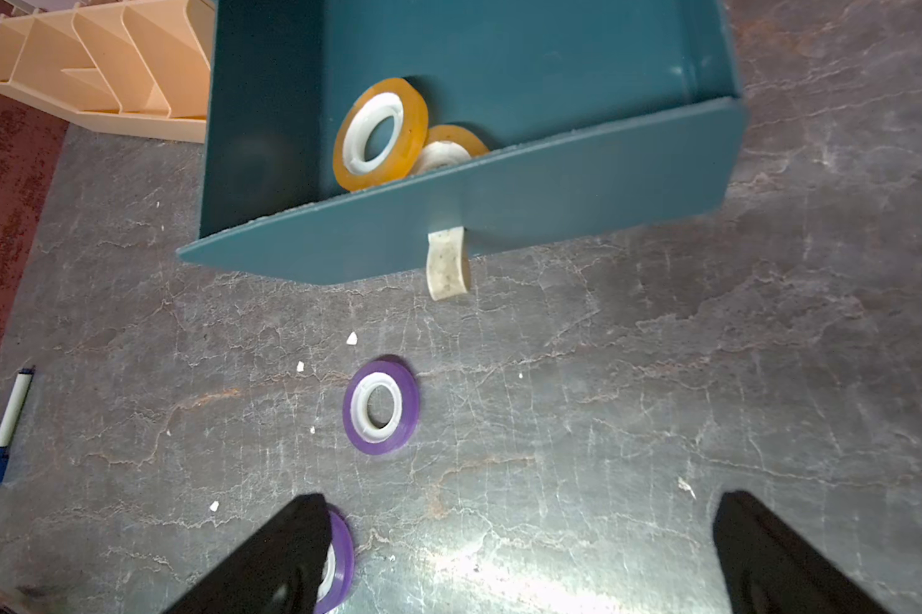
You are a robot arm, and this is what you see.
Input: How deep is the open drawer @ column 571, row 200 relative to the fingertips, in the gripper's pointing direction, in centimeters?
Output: 6.3
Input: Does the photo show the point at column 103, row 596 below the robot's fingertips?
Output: yes
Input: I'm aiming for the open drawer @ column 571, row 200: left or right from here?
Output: right
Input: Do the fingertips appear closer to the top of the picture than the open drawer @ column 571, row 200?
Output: no
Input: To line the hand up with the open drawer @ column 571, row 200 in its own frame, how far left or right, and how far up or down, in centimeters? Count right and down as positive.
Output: [1.6, -5.1]
